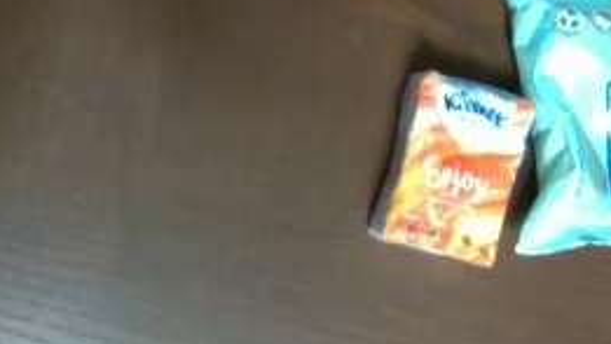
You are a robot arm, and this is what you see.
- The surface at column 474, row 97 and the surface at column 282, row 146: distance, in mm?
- 83 mm
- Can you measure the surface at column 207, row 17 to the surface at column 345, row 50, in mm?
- 61 mm
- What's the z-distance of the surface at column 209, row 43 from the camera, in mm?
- 329 mm
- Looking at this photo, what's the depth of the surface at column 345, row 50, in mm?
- 340 mm
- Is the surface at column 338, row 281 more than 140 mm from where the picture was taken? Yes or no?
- yes
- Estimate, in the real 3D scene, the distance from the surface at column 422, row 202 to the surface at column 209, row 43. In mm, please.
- 111 mm
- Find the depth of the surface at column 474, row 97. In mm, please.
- 319 mm
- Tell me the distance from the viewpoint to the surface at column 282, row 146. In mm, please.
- 335 mm
